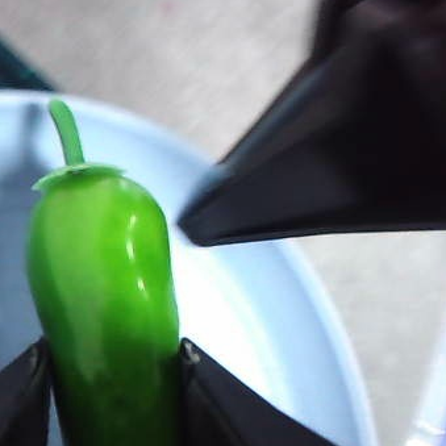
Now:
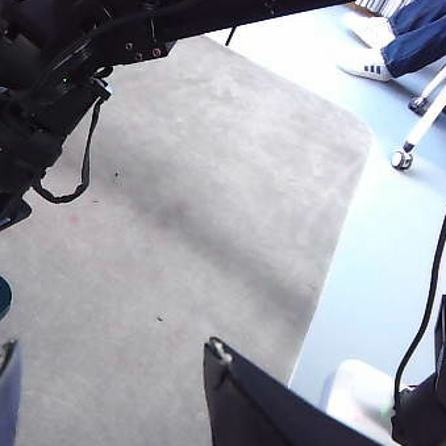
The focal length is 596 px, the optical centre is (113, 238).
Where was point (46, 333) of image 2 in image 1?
hidden
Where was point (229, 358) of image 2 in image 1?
on the gripper
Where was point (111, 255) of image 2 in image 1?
[220, 76]
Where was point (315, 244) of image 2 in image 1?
out of view
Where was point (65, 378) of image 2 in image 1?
hidden
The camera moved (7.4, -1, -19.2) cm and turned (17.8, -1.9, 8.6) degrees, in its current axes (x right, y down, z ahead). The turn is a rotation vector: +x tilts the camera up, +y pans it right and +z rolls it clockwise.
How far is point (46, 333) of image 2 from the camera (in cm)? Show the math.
Match in image 1: hidden, so can't triangulate
Depth by eye ≈ 50.0 cm
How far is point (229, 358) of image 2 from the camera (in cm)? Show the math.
Match in image 1: it moves with the camera, so can't triangulate
Depth by eye ≈ 11.7 cm
